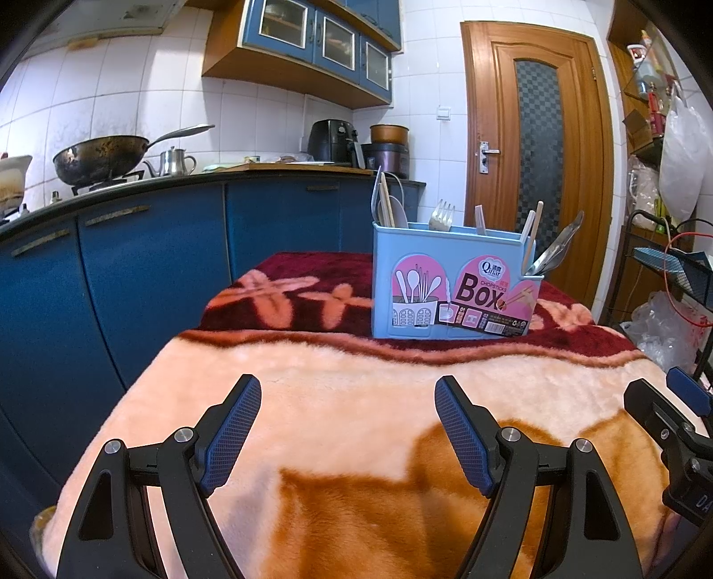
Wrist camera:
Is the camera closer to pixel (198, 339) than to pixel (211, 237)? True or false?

true

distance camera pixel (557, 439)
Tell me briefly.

The depth of pixel (557, 439) is 13 cm.

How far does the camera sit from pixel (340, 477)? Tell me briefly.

The depth of pixel (340, 477) is 13 cm.

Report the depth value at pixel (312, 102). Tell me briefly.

Pixel (312, 102) is at a depth of 126 cm.

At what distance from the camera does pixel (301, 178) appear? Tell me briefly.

The camera is separated from pixel (301, 178) by 78 cm.

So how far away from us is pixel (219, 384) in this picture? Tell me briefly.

Pixel (219, 384) sits 19 cm from the camera.

